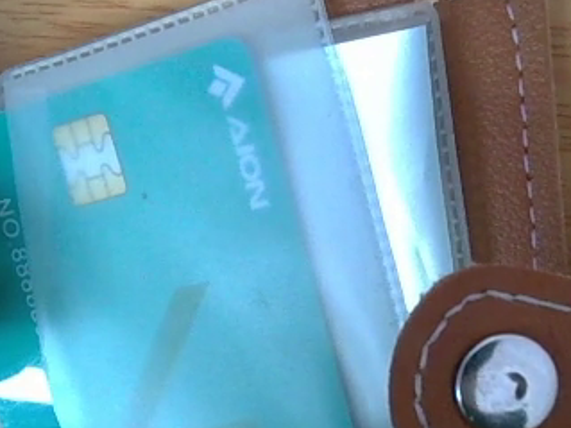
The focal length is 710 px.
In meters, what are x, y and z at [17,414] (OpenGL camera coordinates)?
(-0.040, -0.030, -0.108)

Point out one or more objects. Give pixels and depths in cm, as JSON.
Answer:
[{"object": "teal card", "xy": [138, 307], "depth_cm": 9.9}, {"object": "brown card holder", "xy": [503, 90], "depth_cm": 8.5}]

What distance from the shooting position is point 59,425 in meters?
0.106

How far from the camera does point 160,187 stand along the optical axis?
0.316ft

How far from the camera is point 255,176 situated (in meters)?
0.092

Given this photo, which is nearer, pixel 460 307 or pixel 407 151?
pixel 460 307

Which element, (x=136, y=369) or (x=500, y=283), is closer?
(x=500, y=283)

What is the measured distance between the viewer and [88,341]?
0.103 m

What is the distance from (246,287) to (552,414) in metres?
0.045

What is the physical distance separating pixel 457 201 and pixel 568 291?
0.027 meters

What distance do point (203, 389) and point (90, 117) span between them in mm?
40

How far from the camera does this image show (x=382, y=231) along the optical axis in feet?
0.290

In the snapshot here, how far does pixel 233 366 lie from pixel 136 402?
16 mm

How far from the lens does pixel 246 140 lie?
0.092 m

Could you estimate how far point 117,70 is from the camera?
9.9cm

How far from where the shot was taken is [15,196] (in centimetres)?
10.4

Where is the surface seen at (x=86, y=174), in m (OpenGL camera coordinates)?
(-0.027, 0.005, -0.100)
